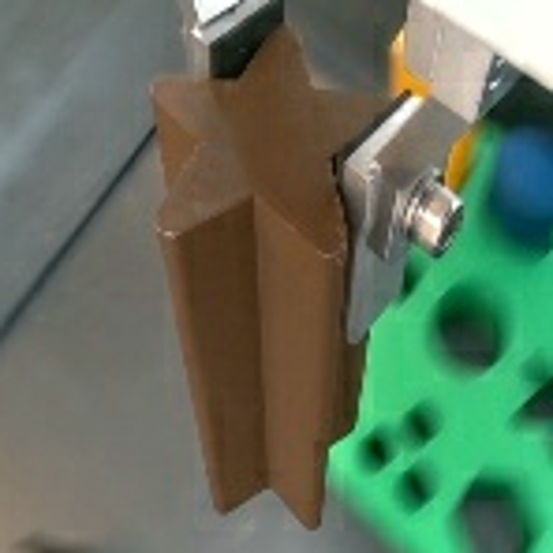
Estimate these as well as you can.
### How do the point at x=431, y=420 and the point at x=1, y=263 compare, which is closer to the camera? Return JSON.
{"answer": "point at x=431, y=420"}

### Which is the more distant of the point at x=5, y=16 and the point at x=495, y=237? Return JSON.
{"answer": "point at x=5, y=16"}

### what depth is the point at x=203, y=495 at
In millimetres, please. Return JSON.
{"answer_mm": 451}

### From this vantage point, how far off is the point at x=35, y=379? In millimetres, please. Return JSON.
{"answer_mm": 511}

### Can you tell how far the point at x=132, y=506 is from the camera? In millimetres, please. Return JSON.
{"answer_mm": 458}

### If I drew a straight line from the point at x=431, y=420 to the point at x=35, y=379, how long would it be? In millimetres, please. Return JSON.
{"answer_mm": 341}

